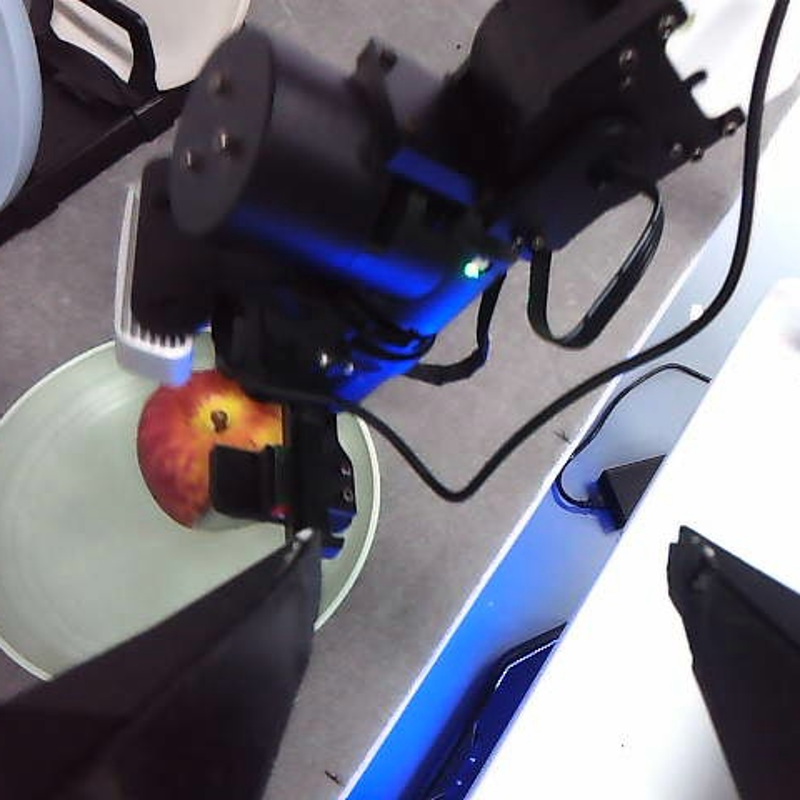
In the wrist-mounted camera's picture, how far above or below the tool's aim does the green plate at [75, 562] appear?
Answer:
14 centimeters down
I want to know the distance between the gripper fingertips and the apple.
Answer:
roughly 24 centimeters
How far must the arm move sideways so the gripper is aligned with the green plate?
Answer:
21 centimeters left
In the direction the gripper is pointing, how far off is the green plate?
Answer:
roughly 22 centimeters
